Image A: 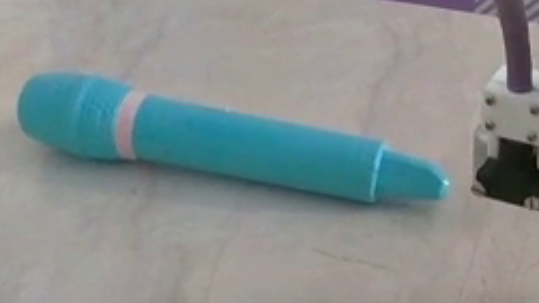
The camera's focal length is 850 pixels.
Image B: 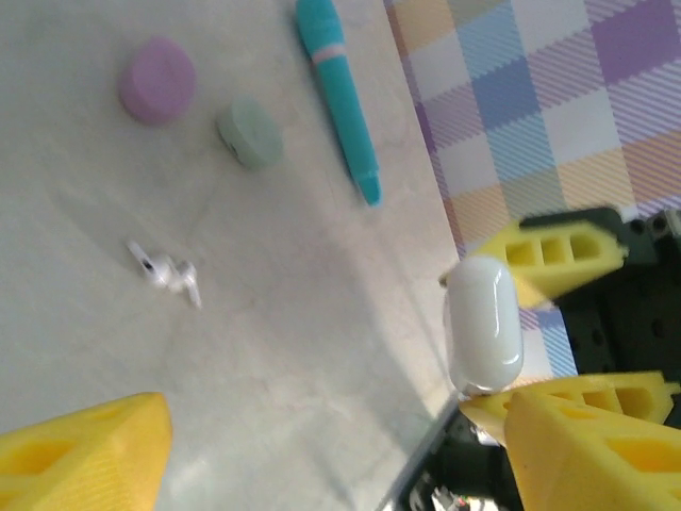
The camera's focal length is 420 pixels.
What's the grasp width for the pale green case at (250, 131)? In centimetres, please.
6 centimetres
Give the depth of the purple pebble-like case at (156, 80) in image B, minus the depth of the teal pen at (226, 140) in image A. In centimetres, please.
-16 centimetres
